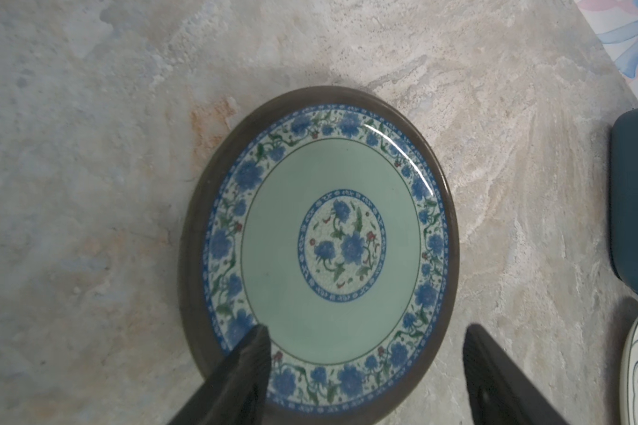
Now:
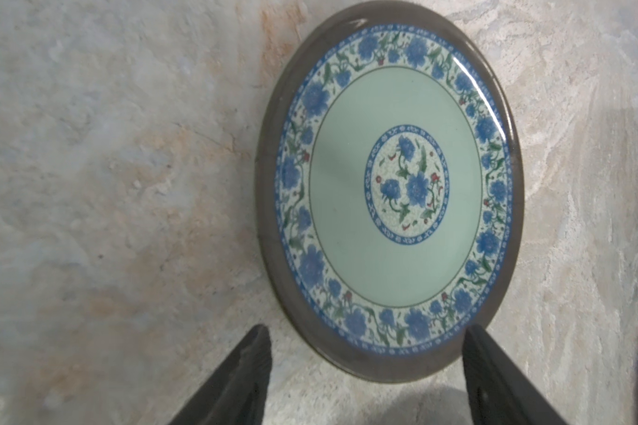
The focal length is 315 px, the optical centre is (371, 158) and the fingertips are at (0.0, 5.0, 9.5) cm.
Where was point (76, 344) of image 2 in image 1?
out of view
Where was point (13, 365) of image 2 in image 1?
out of view
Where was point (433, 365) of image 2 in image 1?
[361, 423]
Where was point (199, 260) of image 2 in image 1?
[140, 349]
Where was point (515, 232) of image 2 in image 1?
[451, 282]
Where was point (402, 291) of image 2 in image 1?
[337, 348]
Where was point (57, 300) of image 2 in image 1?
[2, 410]
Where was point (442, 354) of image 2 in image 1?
[373, 410]
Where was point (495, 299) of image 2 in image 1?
[431, 350]
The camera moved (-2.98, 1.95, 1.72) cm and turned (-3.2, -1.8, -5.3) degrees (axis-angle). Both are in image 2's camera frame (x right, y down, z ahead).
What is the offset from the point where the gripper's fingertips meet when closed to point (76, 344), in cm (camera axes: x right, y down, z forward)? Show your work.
Match in image 1: out of view, so can't triangulate
Depth by eye ≈ 8.6 cm
Right of the camera ≈ -8.1 cm
Down from the camera ≈ 4.8 cm
Offset = (right, down, depth) - fingertips = (-8.1, 4.8, 8.6) - (0.0, 5.0, 9.5) = (-8.1, -0.2, -0.9) cm
Would closing now pinch that exact spot? no
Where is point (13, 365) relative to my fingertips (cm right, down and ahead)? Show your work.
Match in image 1: out of view, so can't triangulate
Depth by eye ≈ 7.9 cm
Right of the camera ≈ -9.1 cm
Down from the camera ≈ 4.9 cm
Offset = (right, down, depth) - fingertips = (-9.1, 4.9, 7.9) - (0.0, 5.0, 9.5) = (-9.1, -0.1, -1.6) cm
Would closing now pinch that exact spot? no
